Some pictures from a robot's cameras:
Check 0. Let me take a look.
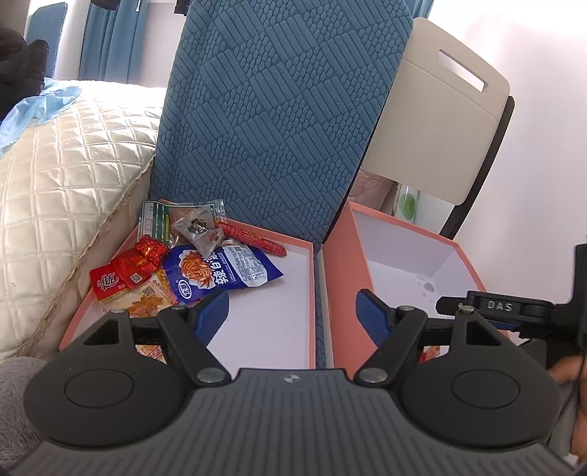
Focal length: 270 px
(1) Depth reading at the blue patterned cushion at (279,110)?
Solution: The blue patterned cushion at (279,110) sits about 41 centimetres away.
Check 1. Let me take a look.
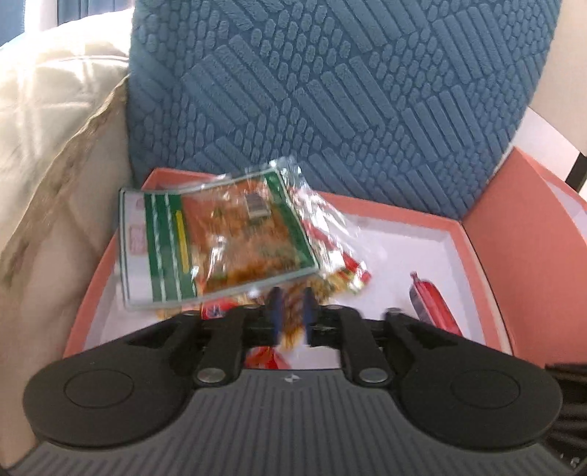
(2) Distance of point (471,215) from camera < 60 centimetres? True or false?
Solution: true
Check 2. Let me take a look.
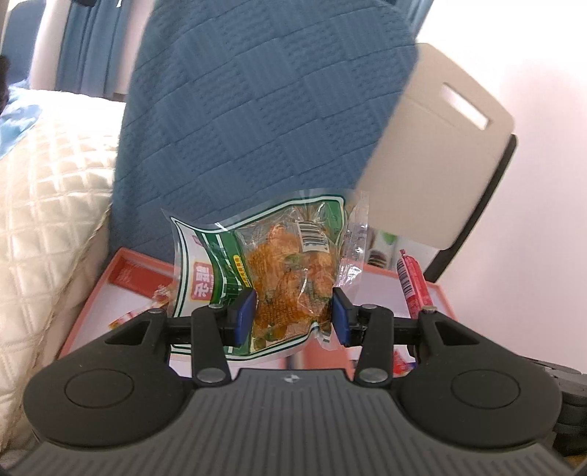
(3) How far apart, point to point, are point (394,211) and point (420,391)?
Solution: ~47 centimetres
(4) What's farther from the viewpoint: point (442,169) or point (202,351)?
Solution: point (442,169)
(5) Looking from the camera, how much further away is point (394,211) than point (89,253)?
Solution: Around 19 centimetres deeper.
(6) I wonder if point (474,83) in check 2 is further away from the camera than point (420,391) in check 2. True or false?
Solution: true
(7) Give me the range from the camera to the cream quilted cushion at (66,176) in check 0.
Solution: About 27 centimetres.
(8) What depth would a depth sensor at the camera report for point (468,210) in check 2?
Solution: Looks like 50 centimetres.
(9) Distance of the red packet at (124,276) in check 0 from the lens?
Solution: Looks like 34 centimetres.
